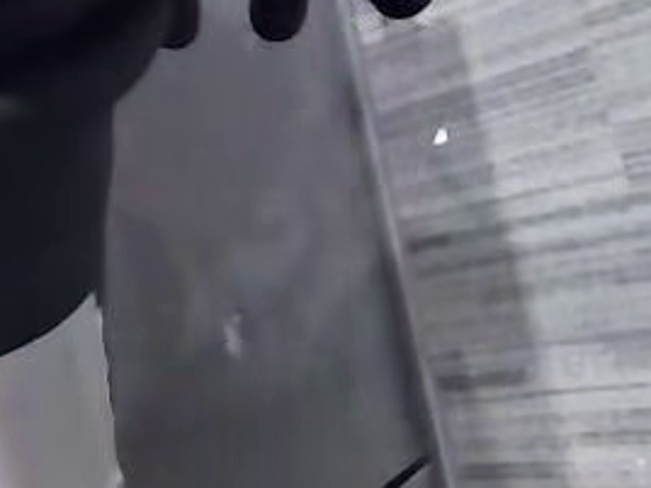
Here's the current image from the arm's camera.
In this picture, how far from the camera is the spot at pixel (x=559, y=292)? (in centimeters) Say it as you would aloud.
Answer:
Sixty-seven centimetres
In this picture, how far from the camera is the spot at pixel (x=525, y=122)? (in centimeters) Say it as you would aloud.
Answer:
Sixty-eight centimetres
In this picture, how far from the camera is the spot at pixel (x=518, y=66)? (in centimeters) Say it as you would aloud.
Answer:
Sixty-eight centimetres
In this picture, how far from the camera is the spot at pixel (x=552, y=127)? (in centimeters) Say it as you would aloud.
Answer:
Sixty-seven centimetres
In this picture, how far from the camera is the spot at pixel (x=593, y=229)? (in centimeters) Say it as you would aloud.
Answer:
Sixty-six centimetres
